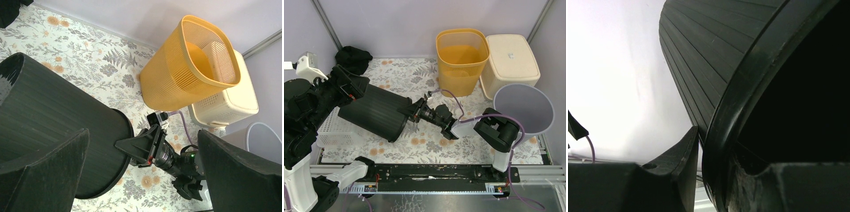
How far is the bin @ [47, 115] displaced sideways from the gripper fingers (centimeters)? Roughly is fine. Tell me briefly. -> For the bin @ [47, 115]: 15 centimetres to the left.
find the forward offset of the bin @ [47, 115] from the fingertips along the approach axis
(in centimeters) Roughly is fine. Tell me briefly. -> 10 centimetres or so.
